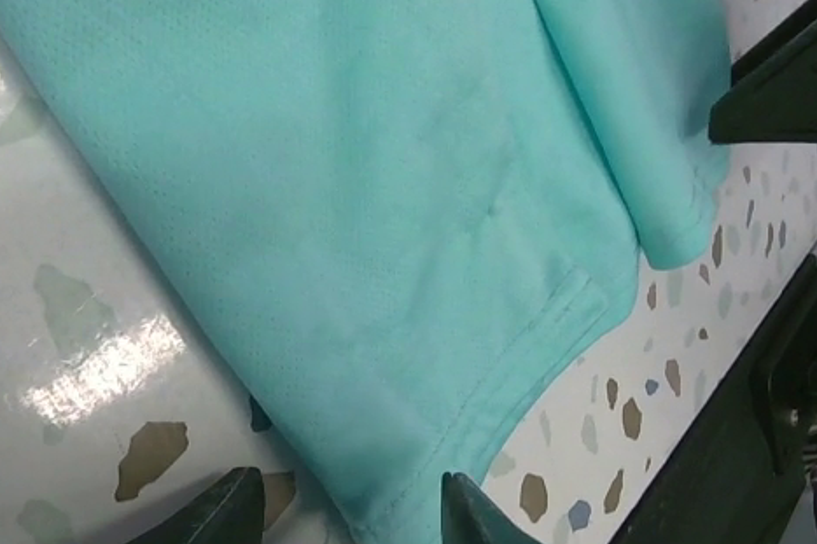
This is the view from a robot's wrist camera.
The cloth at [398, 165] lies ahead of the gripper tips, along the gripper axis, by 6.5 cm.
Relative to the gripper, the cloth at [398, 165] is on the right.
